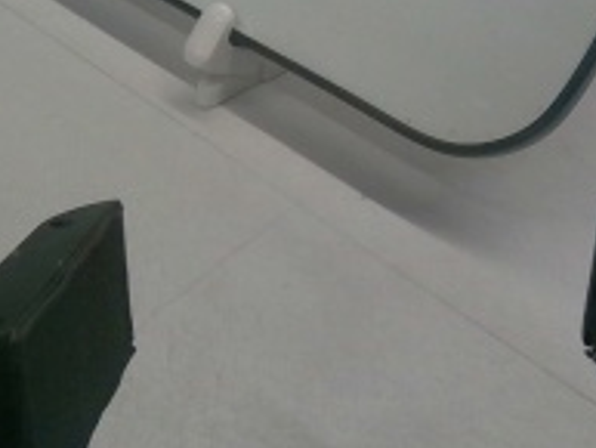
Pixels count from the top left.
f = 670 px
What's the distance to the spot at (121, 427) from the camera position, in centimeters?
Approximately 16.1 centimeters.
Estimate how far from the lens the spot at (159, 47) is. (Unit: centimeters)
It's 26.8 centimeters away.
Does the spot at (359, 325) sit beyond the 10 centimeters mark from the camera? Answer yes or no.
yes
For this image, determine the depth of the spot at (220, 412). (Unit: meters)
Estimated at 0.164 meters.
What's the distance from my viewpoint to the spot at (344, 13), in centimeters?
20.5 centimeters.
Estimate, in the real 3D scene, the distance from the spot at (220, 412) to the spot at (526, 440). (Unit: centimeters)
It's about 7.4 centimeters.
